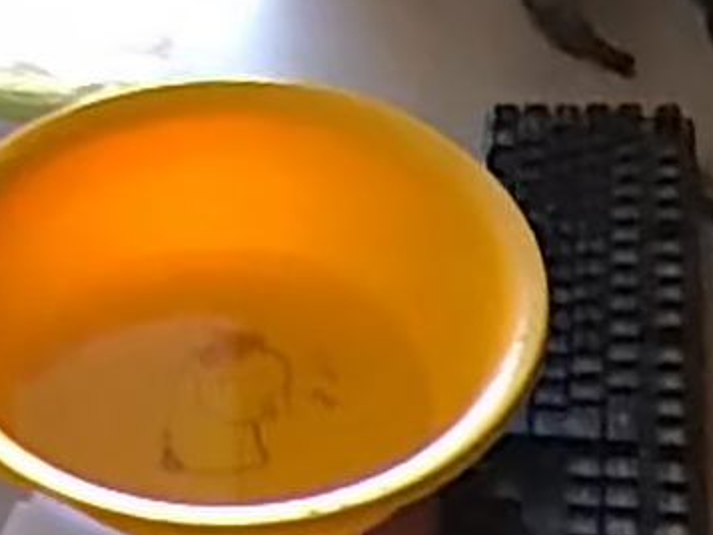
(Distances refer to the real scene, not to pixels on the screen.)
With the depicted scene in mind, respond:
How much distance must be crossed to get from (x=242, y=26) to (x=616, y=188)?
2.382 ft

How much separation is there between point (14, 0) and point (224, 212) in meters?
0.912

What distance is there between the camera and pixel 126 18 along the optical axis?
1.672 m

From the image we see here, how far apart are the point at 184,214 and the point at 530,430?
0.229 meters

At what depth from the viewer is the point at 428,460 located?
69.5 cm

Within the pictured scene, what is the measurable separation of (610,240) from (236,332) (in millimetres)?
229

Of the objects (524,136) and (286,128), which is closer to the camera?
(286,128)

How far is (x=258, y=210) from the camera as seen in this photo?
894 mm

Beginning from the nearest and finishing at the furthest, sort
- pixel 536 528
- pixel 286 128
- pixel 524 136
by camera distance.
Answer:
pixel 536 528 → pixel 286 128 → pixel 524 136

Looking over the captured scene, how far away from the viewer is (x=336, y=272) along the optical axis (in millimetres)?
896

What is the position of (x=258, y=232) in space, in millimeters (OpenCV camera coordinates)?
(-56, -20, 898)

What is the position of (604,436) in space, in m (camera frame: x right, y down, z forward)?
(0.128, 0.088, 0.837)

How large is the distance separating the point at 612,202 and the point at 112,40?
32.75 inches

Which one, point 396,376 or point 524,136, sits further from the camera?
point 524,136

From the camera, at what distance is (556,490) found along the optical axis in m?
0.813

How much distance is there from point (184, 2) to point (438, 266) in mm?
863

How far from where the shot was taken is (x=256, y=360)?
2.825 feet

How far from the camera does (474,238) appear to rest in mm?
841

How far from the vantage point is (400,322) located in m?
0.884

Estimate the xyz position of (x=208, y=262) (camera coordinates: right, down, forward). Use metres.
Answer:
(-0.085, -0.003, 0.905)

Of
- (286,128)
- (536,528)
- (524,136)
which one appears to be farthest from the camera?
(524,136)

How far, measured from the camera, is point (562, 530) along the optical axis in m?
0.797
